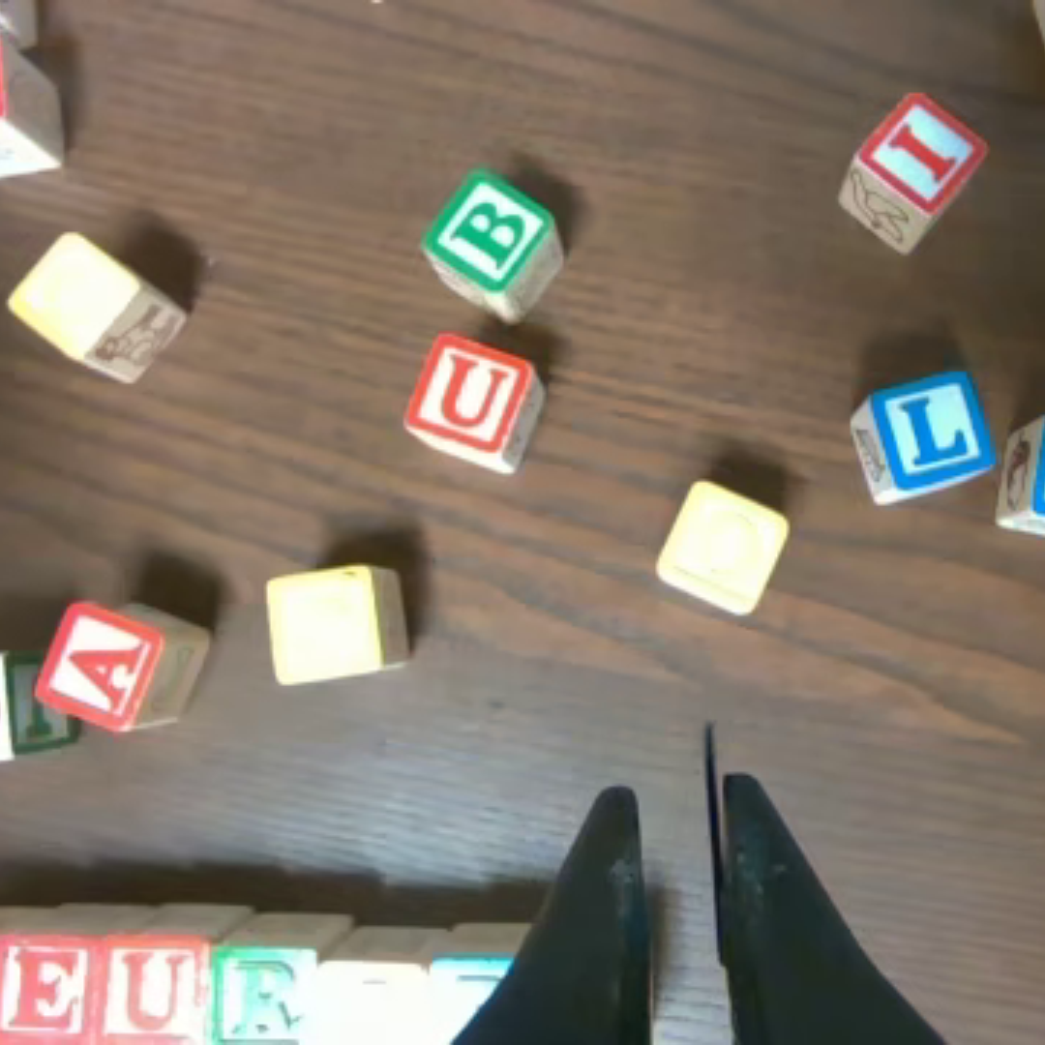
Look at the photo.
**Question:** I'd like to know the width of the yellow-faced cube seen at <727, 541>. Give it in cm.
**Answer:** ~3.0 cm

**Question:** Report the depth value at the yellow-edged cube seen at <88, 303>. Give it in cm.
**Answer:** ~27.6 cm

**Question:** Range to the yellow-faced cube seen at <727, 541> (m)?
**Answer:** ~0.266 m

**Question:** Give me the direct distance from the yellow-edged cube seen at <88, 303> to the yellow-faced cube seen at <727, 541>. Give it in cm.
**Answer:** ~20.0 cm

